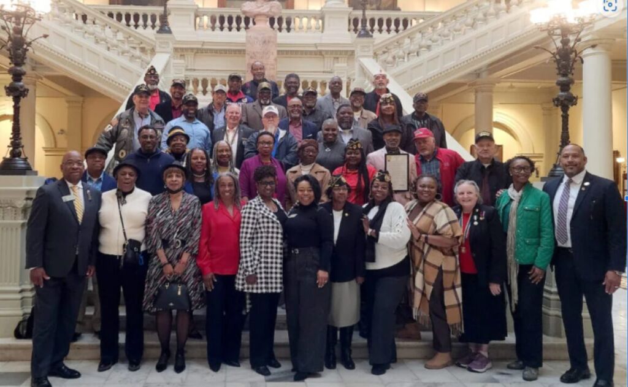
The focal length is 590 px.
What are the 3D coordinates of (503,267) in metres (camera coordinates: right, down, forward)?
(1.79, 0.70, 5.56)

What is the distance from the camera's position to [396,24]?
17.9 meters

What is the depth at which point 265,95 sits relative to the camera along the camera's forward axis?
8.16m

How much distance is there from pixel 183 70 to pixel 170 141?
8395 millimetres

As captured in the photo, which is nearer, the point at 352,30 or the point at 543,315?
the point at 543,315

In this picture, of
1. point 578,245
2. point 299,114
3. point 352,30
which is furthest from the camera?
point 352,30

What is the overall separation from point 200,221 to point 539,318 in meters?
3.34

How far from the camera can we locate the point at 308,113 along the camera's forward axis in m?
8.36

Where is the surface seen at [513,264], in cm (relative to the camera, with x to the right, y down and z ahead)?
(193, 68, 568)

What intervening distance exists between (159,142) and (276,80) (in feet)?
26.1

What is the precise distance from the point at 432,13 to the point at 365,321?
1320 cm

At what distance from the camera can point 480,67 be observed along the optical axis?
14031 millimetres

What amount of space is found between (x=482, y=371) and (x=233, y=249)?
2.69 m

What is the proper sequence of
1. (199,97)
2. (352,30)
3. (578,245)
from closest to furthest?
(578,245), (199,97), (352,30)

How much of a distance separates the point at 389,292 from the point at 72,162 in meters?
3.14

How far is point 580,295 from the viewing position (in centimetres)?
544

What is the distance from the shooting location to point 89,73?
1366cm

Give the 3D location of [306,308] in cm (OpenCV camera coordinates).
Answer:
(-6, 106, 542)

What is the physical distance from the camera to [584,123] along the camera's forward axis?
1224 centimetres

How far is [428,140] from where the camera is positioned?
21.9 ft

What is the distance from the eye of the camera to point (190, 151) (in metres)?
5.95

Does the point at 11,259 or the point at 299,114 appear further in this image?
the point at 299,114

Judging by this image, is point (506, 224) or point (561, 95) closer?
point (506, 224)
